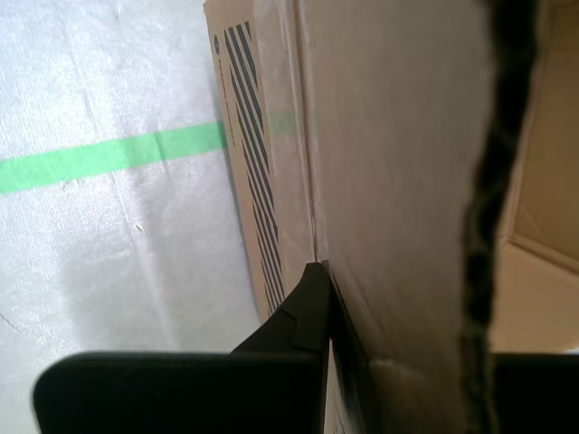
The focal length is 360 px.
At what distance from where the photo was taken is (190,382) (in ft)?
0.11

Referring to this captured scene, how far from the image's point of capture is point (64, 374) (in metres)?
0.03

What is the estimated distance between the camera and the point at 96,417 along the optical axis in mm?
36

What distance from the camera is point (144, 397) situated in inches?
1.38

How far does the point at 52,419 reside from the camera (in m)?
0.04

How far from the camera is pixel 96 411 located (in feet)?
0.12

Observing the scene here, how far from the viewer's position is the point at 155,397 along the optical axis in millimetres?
35
